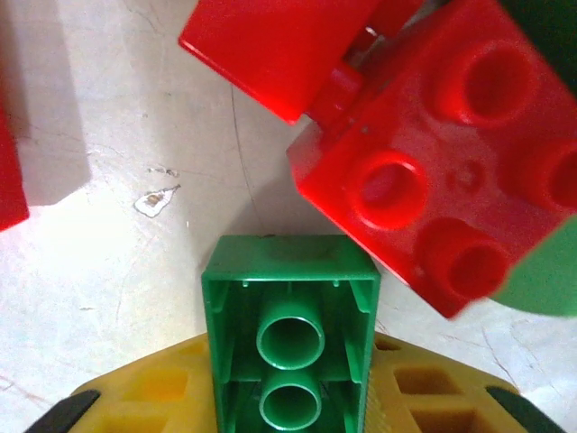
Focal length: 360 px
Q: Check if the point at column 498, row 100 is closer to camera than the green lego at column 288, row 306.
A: yes
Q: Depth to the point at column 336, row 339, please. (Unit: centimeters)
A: 8.1
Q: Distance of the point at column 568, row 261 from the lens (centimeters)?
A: 5.7
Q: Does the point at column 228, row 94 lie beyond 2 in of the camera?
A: yes
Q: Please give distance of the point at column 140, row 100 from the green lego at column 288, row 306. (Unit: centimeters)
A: 5.5
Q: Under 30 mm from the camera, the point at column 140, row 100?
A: no
